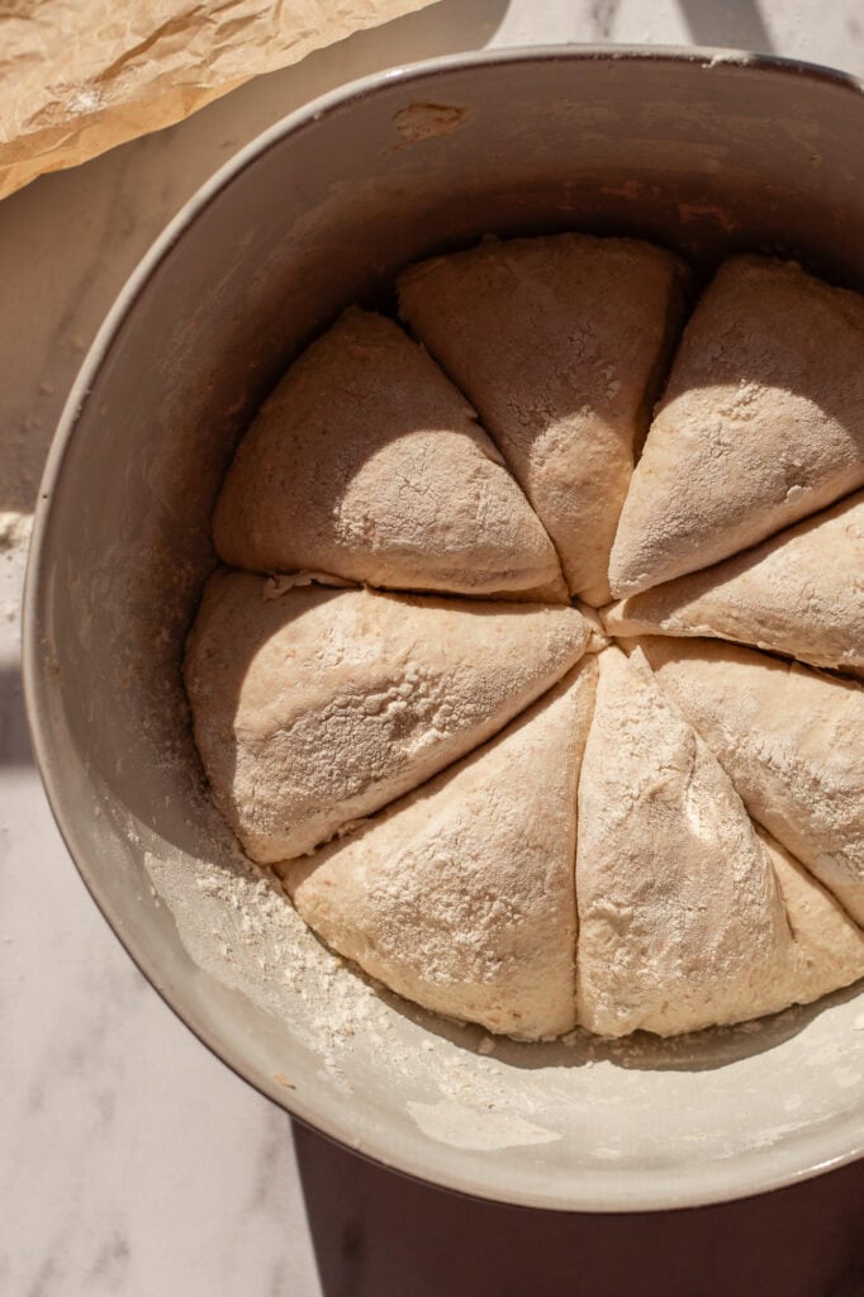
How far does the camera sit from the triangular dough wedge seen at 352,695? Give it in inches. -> It's roughly 15.9 in from the lens.
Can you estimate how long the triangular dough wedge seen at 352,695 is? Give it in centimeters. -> I'd guess 9.0 cm.
